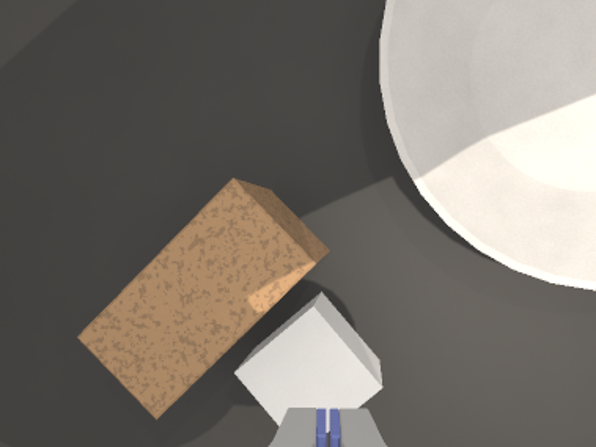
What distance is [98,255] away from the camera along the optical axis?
237 mm

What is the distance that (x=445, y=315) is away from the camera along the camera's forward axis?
219mm

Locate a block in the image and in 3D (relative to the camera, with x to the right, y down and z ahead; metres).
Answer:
(312, 364), at (0.005, 0.050, 0.188)

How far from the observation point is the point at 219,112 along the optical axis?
23.0cm

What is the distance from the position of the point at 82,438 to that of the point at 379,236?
6.27 inches

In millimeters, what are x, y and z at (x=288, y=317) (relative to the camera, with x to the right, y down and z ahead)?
(-4, 40, 227)

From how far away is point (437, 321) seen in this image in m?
0.219

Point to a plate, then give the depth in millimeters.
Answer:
[563,106], 209 millimeters

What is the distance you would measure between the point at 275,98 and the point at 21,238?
128 millimetres

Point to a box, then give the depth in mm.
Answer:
(202, 293), 162 mm

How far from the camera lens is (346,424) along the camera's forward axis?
122 millimetres

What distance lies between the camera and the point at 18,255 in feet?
0.792

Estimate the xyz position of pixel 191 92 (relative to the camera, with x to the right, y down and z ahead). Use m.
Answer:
(-0.045, -0.055, 0.231)

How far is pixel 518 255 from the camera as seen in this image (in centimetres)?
19.3

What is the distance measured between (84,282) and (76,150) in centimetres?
5.7

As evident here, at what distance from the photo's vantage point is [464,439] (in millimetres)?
218
